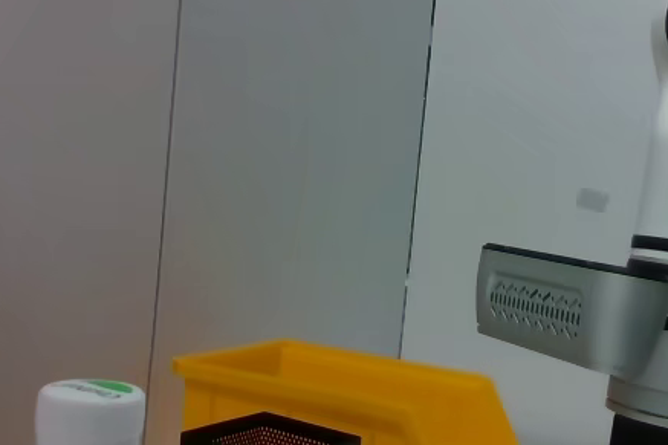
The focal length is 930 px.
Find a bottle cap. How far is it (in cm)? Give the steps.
Location: (90, 419)
Opposite edges: (35, 420), (142, 420)
Span in the image = 142 − 35 = 107 px
Actual span ≈ 3.1 cm
Distance from the camera = focal length × actual span ÷ span in the image = 930 × 3.1 ÷ 107 = 26.9 cm
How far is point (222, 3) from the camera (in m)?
0.725
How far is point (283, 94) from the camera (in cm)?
80.5
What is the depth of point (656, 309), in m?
0.438
